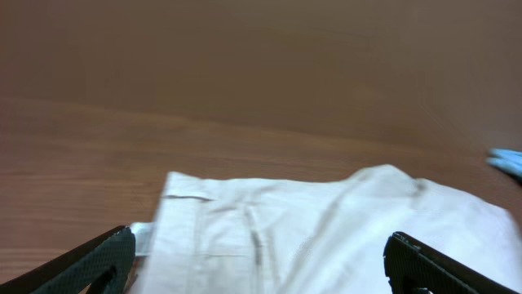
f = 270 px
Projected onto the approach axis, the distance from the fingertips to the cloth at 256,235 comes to 142 mm.
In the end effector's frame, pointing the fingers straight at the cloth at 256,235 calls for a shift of 6 mm to the left and 136 mm down.
